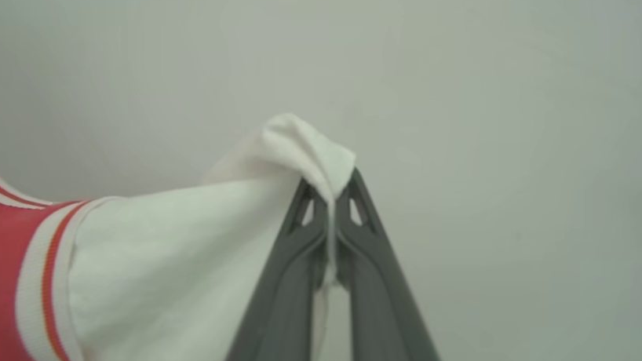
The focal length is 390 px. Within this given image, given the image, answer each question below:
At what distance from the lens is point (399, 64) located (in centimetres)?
34.7

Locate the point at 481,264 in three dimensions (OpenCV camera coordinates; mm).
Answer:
(163, 85, 389)

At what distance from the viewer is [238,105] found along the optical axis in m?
0.38

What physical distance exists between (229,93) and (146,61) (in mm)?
91

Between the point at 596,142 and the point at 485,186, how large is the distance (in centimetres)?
10.6

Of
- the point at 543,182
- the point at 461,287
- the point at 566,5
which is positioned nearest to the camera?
the point at 566,5

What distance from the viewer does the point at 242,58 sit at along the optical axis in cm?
36.4

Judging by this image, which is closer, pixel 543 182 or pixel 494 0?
pixel 494 0

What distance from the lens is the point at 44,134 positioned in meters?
0.41

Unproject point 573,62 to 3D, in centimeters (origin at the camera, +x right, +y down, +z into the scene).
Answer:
(22.4, -10.5, 32.3)

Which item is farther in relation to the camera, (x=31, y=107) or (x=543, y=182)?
(x=31, y=107)

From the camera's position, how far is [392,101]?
358mm

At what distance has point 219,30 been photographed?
0.36 metres

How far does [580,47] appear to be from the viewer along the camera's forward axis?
1.045 feet

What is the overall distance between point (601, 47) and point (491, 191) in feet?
0.52

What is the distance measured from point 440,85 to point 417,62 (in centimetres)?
3.0

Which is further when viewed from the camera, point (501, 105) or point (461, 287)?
point (461, 287)

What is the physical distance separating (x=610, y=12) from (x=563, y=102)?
0.08 metres

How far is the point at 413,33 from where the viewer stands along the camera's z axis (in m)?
0.34

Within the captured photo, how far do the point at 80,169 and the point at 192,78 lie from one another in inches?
6.62

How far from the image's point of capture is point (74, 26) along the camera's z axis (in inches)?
14.65

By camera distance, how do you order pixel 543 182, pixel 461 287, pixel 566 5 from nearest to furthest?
1. pixel 566 5
2. pixel 543 182
3. pixel 461 287

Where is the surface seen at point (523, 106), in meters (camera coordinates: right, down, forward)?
(0.186, -0.068, 0.342)
